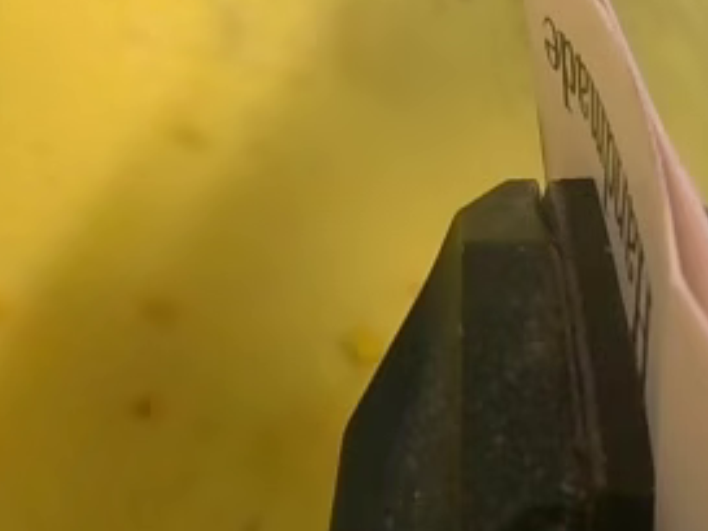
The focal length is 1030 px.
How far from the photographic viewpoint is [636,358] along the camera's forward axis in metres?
0.07

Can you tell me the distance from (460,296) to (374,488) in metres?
0.01

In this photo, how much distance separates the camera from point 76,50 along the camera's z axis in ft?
0.52

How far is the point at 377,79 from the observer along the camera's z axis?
19.6 centimetres

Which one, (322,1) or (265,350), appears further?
(322,1)

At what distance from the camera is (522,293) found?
0.232ft

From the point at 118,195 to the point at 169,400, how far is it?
0.03 meters

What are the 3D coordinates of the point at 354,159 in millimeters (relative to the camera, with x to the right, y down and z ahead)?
(0, -19, 181)

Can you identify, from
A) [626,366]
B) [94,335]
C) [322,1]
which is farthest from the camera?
[322,1]

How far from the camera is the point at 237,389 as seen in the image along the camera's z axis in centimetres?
14.4

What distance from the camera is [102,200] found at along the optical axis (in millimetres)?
146

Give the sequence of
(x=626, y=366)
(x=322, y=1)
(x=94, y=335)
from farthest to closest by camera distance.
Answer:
(x=322, y=1)
(x=94, y=335)
(x=626, y=366)

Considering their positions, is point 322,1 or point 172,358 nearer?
point 172,358

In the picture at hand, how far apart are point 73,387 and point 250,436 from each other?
2.4cm

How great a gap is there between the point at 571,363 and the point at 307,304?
0.10m

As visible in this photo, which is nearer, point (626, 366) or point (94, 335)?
point (626, 366)

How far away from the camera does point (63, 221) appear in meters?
0.14

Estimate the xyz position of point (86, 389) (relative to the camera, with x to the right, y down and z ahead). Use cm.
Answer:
(-3.2, 1.5, 13.2)

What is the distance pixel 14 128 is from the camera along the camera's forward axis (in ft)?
0.47

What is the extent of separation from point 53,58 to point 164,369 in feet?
0.16

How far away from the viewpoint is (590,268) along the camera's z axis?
7.2cm

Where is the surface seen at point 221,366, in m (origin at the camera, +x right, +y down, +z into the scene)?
(-0.017, 0.013, 0.145)

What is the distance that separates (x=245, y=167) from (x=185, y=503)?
0.182ft
